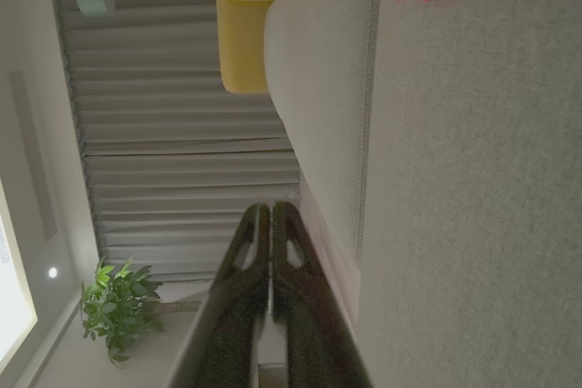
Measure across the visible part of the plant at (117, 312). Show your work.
True size: about 57.5 cm
Opposite edges: (83, 318), (155, 307)
Size in the image = sqrt((155 - 83)^2 + (318 - 307)^2) = 73 px
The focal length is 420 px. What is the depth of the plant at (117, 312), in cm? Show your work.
Depth = focal length * true size / size in the image = 420 * 57.5 / 73 = 330.8 cm
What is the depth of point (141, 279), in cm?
339.2
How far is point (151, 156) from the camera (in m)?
3.833
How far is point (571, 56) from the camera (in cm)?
14.4
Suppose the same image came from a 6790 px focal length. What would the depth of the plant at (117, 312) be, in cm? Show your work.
Depth = focal length * true size / size in the image = 6790 * 57.5 / 73 = 5348.3 cm
